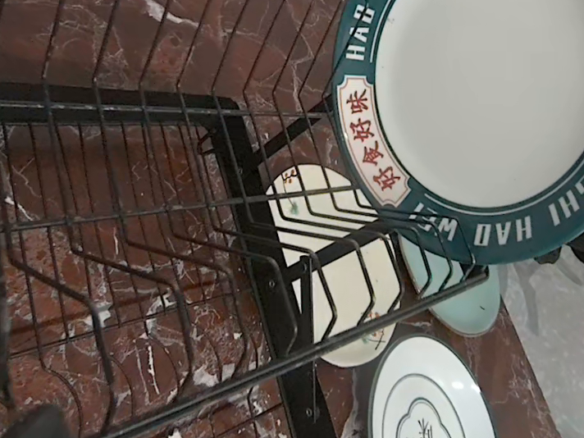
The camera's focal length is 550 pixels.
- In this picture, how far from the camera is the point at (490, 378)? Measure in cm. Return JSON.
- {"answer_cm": 71.7}
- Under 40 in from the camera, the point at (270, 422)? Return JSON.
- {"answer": true}
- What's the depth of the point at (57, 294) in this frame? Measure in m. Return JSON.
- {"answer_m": 0.423}
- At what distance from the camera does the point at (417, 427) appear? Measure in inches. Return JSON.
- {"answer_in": 23.6}
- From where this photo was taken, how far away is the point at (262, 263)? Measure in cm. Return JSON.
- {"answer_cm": 49.3}
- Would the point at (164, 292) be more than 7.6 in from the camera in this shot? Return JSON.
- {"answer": true}
